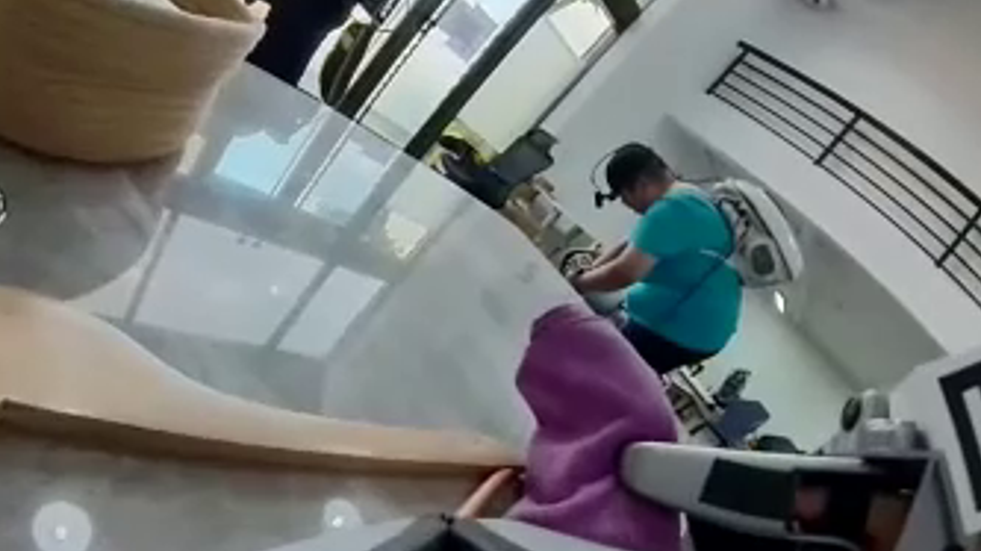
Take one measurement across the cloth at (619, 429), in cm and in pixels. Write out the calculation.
True size ~ 7.6 cm
Endpoints: (534, 424), (681, 433)
Size in the image = sqrt((681 - 534)**2 + (433 - 424)**2) = 147 px
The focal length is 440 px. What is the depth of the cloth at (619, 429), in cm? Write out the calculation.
Depth = focal length * true size / size in the image = 440 * 7.6 / 147 = 22.7 cm
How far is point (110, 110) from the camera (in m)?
0.172
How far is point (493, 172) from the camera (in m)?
3.494
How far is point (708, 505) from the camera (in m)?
0.160
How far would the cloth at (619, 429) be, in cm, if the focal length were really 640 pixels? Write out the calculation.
Depth = focal length * true size / size in the image = 640 * 7.6 / 147 = 33.1 cm
